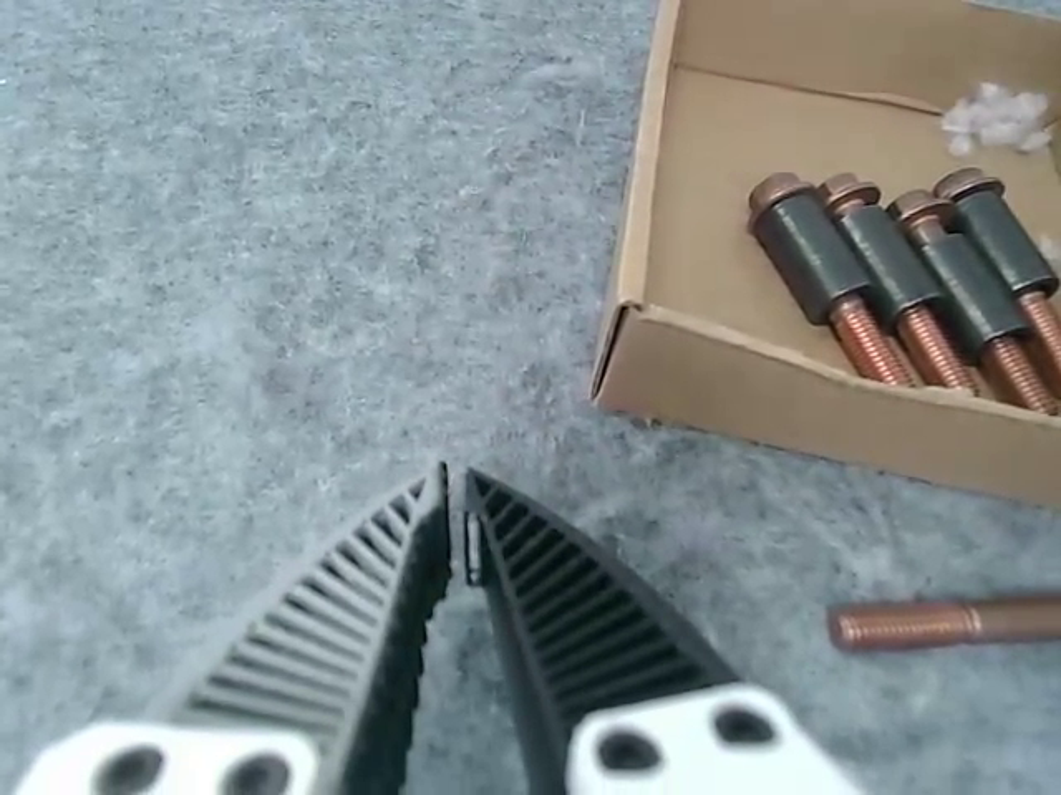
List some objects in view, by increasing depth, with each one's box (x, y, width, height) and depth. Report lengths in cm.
cardboard box: [592, 0, 469, 507]; 15.6 cm
copper bolt: [829, 595, 232, 56]; 16.6 cm
copper threaded rod: [981, 338, 77, 78]; 19.9 cm
copper bolt: [892, 190, 166, 224]; 19.9 cm
copper threaded rod: [895, 305, 83, 91]; 20.0 cm
copper threaded rod: [831, 296, 84, 92]; 20.1 cm
copper bolt: [748, 172, 167, 216]; 20.2 cm
copper bolt: [821, 172, 157, 224]; 20.3 cm
copper threaded rod: [1018, 290, 43, 106]; 20.8 cm
copper bolt: [933, 167, 128, 229]; 20.9 cm

